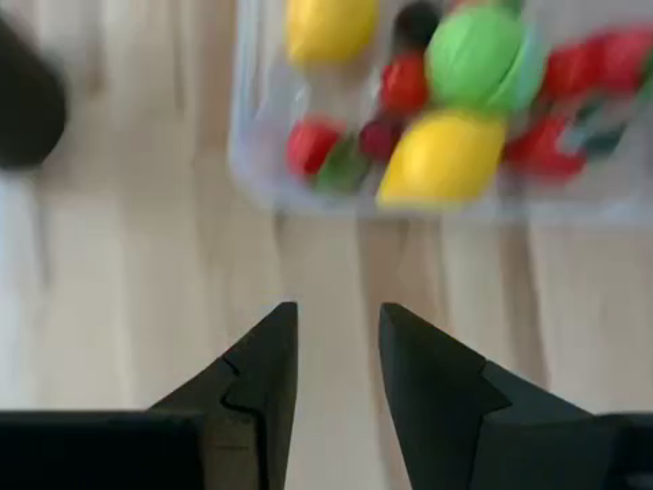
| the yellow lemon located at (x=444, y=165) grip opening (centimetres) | 5 |
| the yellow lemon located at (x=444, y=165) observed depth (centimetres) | 19 |
